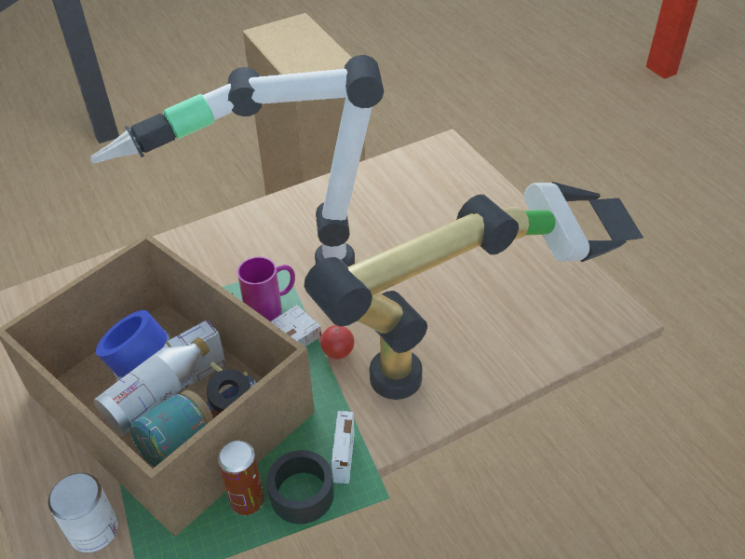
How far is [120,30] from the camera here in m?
4.154

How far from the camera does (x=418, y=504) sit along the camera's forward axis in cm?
230.8

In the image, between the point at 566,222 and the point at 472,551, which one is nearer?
the point at 566,222

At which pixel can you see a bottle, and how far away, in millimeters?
[149,385], 1228 millimeters

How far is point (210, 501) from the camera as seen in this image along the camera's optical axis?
4.162 ft

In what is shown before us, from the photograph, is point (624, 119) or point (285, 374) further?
point (624, 119)

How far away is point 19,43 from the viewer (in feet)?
13.388

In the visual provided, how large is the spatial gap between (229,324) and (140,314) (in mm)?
150

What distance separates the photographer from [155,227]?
10.248 feet

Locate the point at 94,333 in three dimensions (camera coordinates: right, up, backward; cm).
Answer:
(-49.4, -9.5, -146.0)

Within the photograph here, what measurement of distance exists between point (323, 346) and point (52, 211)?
84.13 inches

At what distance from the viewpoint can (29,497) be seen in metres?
1.287

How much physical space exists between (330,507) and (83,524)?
0.360 m

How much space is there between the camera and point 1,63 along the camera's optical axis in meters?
3.951

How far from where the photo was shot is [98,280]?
1406mm

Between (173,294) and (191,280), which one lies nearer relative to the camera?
(191,280)

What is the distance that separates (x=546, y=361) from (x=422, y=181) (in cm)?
54.1

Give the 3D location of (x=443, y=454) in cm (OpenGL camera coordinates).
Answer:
(21.0, -51.4, -241.9)
